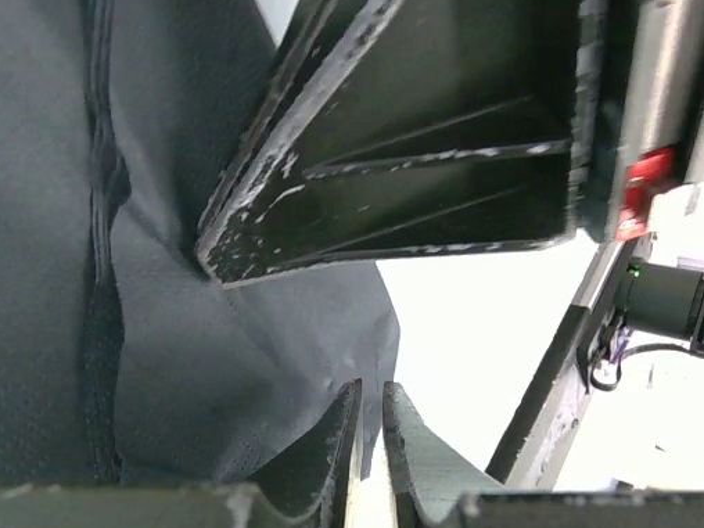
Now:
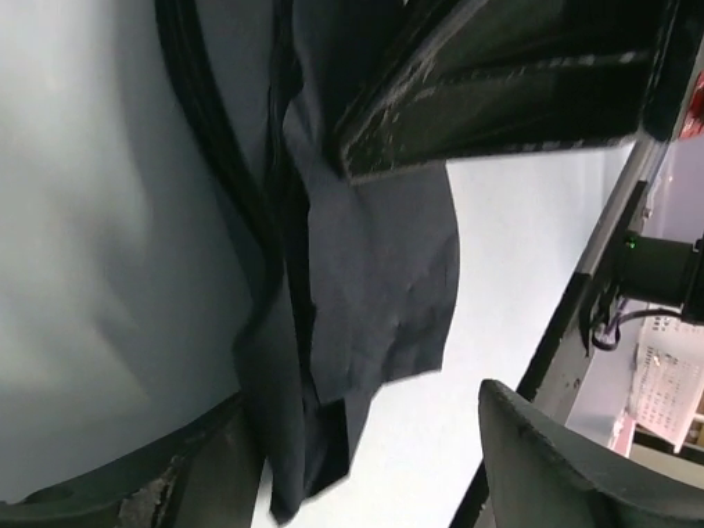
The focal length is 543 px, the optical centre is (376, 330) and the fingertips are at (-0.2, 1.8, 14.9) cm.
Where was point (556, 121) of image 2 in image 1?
[466, 218]
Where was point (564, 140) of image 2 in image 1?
[477, 243]
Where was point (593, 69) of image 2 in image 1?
[501, 161]
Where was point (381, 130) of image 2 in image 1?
[245, 233]
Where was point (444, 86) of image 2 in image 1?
[312, 182]
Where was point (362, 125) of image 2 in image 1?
[219, 228]
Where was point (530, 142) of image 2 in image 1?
[434, 243]
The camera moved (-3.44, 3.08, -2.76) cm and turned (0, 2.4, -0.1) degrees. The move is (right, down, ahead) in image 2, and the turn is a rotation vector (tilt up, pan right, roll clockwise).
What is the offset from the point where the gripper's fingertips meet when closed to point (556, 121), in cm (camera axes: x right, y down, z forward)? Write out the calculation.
Match in image 1: (466, 218)
Lens distortion: small
With the camera's turn undone = (466, 218) rotated by (0, -2.4, 0.1) degrees = (443, 219)
Parallax in x = 443 − 556 = -113 px
Pixels from centre = 443 − 376 = 67 px
Depth = (focal length × move right − pixels from centre × move ahead) ÷ parallax = (543 × (-3.44) − 67 × (-2.76)) ÷ (-113) = (-1867.92 − (-184.92)) ÷ (-113) = -1683 ÷ (-113) = 14.9 cm
Right of the camera = (x − centre x) × depth ÷ focal length = (556 − 376) × 14.9 ÷ 543 = 4.9 cm
Down from the camera = (y − centre y) × depth ÷ focal length = (121 − 330) × 14.9 ÷ 543 = -5.7 cm
Offset = (right, down, depth) − fingertips = (4.9, -5.7, 14.9) − (-0.2, 1.8, 14.9) = (5.1, -7.5, 0.0) cm
Between the fingers? no
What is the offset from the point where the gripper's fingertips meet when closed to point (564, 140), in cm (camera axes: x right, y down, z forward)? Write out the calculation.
Match in image 1: (477, 243)
Lens distortion: small
With the camera's turn undone = (477, 243) rotated by (0, -2.4, 0.1) degrees = (454, 244)
Parallax in x = 454 − 564 = -110 px
Pixels from centre = 454 − 376 = 78 px
Depth = (focal length × move right − pixels from centre × move ahead) ÷ parallax = (543 × (-3.44) − 78 × (-2.76)) ÷ (-110) = (-1867.92 − (-215.28)) ÷ (-110) = -1652.64 ÷ (-110) = 15.0 cm
Right of the camera = (x − centre x) × depth ÷ focal length = (564 − 376) × 15.0 ÷ 543 = 5.2 cm
Down from the camera = (y − centre y) × depth ÷ focal length = (140 − 330) × 15.0 ÷ 543 = -5.2 cm
Offset = (right, down, depth) − fingertips = (5.2, -5.2, 15.0) − (-0.2, 1.8, 14.9) = (5.4, -7.0, 0.1) cm
Between the fingers? no
